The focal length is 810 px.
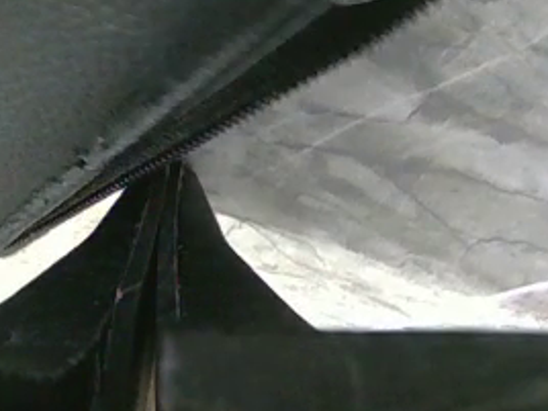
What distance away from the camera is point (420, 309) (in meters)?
0.152

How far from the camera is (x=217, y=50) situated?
9.9 centimetres

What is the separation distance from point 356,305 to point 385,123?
2.03 inches

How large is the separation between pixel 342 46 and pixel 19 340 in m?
0.053

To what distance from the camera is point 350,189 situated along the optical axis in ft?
0.436

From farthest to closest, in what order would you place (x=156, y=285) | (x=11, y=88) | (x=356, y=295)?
(x=356, y=295), (x=11, y=88), (x=156, y=285)

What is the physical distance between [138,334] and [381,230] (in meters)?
0.066

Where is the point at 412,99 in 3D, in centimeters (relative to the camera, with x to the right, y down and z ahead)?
(1.9, -1.5, 11.3)

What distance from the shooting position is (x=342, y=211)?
0.139m

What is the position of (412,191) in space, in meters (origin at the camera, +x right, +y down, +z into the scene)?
(0.021, -0.003, 0.128)

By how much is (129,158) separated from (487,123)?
5.4 centimetres

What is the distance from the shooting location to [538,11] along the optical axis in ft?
0.311

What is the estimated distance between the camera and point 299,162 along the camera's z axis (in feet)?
0.435

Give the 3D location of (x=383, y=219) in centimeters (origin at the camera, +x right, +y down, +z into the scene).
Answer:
(1.8, 0.2, 13.6)

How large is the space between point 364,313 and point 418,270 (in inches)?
0.83

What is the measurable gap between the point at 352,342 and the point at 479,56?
0.248ft

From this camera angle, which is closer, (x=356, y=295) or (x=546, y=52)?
(x=546, y=52)

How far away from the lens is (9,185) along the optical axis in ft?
0.455

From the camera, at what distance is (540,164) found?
11.3 centimetres

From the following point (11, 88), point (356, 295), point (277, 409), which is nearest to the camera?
point (277, 409)

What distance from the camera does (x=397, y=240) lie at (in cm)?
13.9

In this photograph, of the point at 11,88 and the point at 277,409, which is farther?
the point at 11,88

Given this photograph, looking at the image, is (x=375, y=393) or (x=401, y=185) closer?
(x=375, y=393)
